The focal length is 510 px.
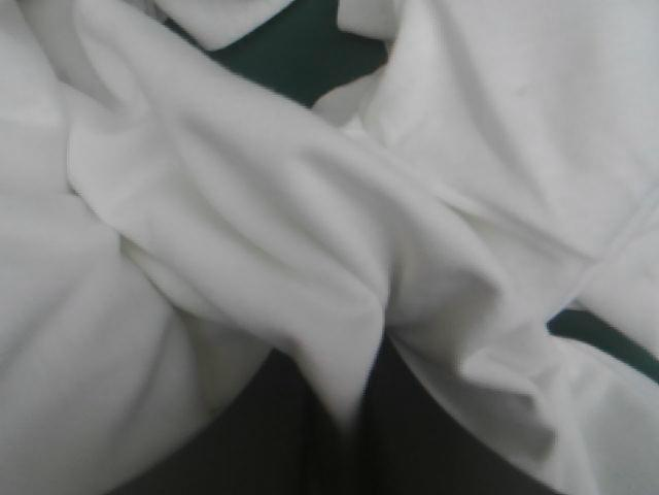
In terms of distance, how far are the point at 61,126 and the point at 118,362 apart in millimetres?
49

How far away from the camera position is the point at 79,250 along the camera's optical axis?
0.330 ft

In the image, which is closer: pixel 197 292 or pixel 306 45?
pixel 197 292

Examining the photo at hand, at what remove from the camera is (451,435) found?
7.4 centimetres

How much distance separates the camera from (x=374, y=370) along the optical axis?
94mm

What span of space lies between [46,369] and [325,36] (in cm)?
9.6

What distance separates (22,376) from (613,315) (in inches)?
4.90

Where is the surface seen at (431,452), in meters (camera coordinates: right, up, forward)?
(0.014, -0.031, 0.069)

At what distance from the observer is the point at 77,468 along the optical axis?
9.6 centimetres

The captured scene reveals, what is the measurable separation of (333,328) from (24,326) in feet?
0.184

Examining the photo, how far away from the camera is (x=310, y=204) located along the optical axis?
9.3 centimetres

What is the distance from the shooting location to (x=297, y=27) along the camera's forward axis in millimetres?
129

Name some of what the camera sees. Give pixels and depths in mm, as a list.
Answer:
- T-shirt (258, 237): 96 mm

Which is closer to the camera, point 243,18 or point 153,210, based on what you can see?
point 153,210

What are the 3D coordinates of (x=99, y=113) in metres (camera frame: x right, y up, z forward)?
(-0.047, 0.023, 0.106)

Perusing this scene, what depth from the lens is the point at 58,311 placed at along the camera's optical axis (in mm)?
97

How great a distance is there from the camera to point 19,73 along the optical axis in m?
0.104

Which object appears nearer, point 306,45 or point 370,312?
point 370,312
